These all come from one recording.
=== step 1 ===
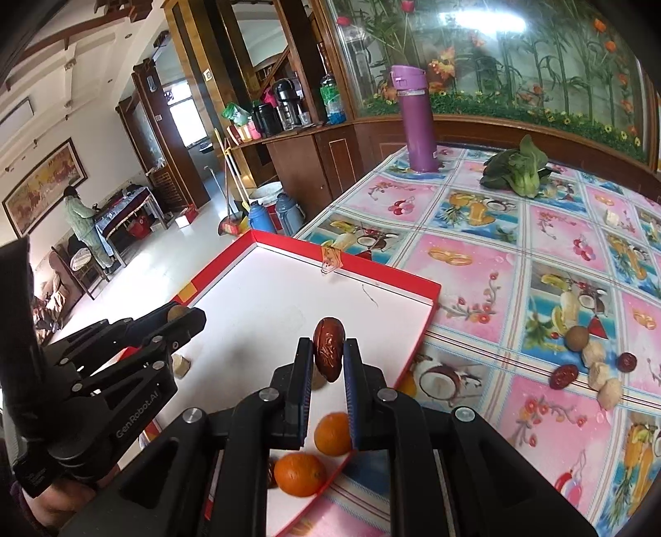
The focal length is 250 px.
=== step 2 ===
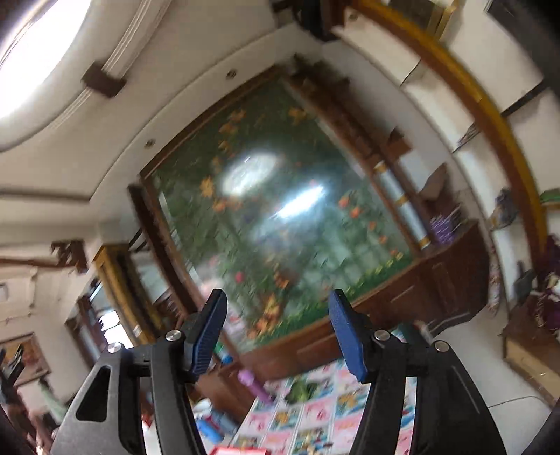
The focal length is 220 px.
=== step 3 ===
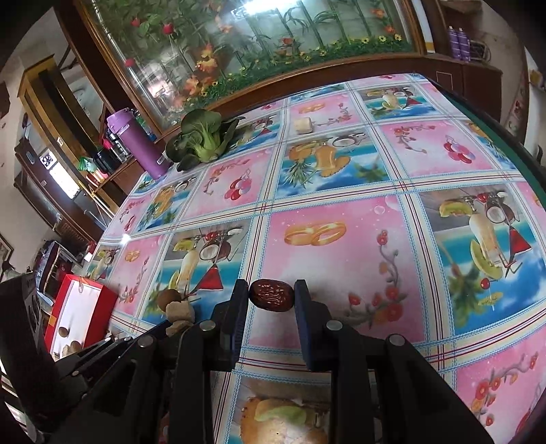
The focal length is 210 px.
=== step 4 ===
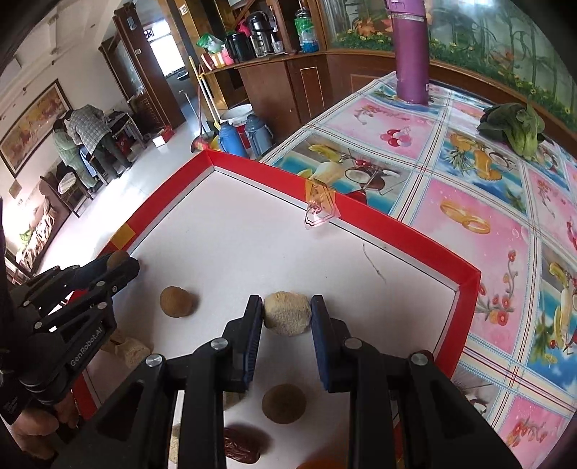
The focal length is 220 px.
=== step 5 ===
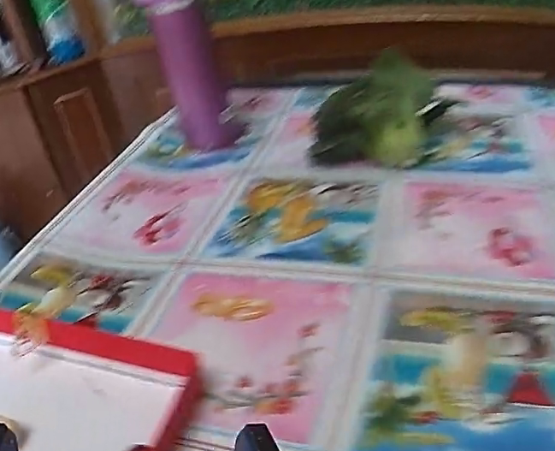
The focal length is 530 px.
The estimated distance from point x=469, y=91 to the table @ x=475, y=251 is 30 centimetres.
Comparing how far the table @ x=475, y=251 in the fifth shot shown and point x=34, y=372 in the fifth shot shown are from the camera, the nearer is point x=34, y=372 in the fifth shot shown.
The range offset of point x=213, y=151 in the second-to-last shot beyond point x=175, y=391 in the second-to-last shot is 14 centimetres.
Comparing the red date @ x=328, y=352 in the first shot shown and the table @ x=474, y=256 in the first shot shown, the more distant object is the table.
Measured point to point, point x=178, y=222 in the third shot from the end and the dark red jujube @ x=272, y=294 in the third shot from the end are 22 centimetres apart.
